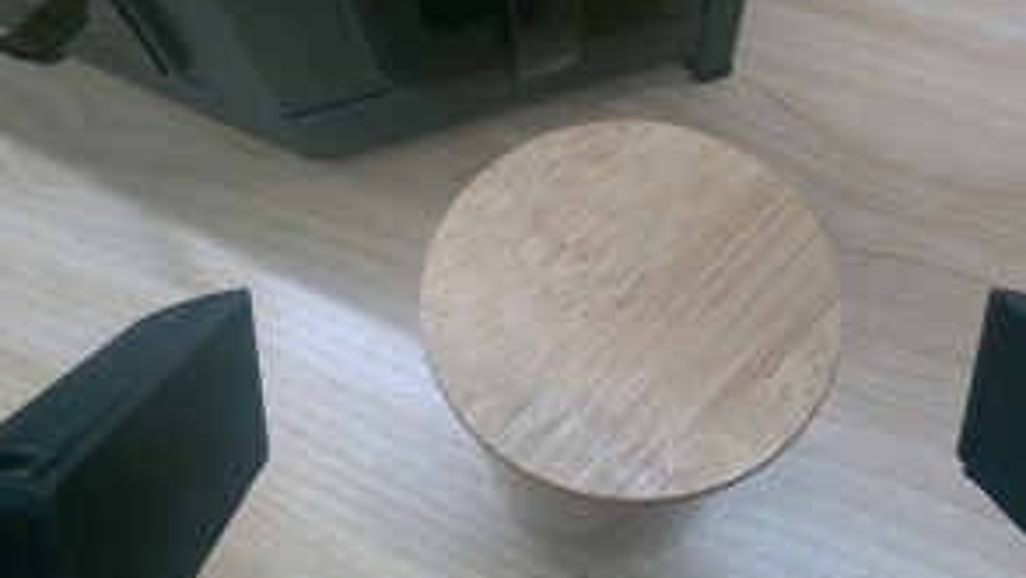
Looking at this photo, what's the depth of the round wooden lid seen at (632, 289)? In inches, please. Just the number.
=> 4.4
Measure the width of the round wooden lid seen at (632, 289) from the image. In inches, please. Just the number.
=> 2.4
